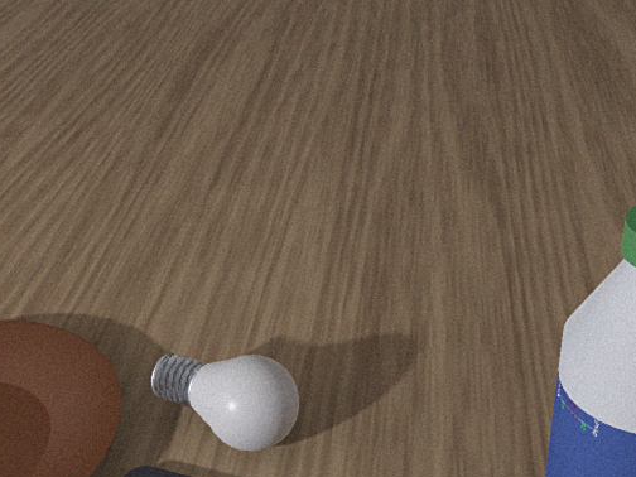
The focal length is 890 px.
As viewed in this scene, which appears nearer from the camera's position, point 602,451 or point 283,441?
point 602,451

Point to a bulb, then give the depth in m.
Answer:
(232,396), 0.442 m

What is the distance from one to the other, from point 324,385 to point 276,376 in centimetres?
6.6

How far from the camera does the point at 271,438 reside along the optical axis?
44.9cm

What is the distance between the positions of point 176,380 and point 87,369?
6.9cm

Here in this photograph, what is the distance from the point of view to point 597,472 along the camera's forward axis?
1.123 feet

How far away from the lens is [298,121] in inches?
32.33

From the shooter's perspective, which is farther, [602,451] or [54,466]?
[54,466]

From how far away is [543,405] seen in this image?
1.603 feet

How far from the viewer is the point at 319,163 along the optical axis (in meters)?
0.748

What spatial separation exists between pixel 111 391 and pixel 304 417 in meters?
0.108

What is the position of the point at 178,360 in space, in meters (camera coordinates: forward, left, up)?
(0.480, 0.076, -0.066)

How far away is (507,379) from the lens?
1.667 ft

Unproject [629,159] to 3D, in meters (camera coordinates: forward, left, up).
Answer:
(0.725, -0.252, 0.064)

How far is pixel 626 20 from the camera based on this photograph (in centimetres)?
100.5

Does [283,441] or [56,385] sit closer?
[283,441]

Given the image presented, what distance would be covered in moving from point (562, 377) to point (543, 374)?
0.169 metres

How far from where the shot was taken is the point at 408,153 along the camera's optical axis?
0.755m
